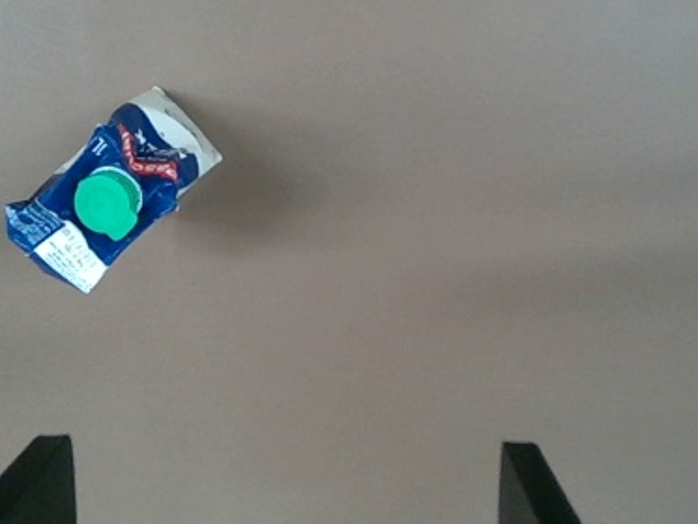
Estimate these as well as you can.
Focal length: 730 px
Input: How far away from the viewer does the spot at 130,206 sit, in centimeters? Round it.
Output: Its depth is about 37 cm.
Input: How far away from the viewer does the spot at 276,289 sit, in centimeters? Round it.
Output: Depth: 59 cm.
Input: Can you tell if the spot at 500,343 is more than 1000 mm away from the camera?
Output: no
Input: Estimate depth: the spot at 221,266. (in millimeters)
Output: Depth: 579 mm.
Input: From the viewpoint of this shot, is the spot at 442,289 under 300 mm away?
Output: no
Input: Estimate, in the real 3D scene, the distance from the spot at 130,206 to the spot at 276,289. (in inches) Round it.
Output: About 9 in apart.
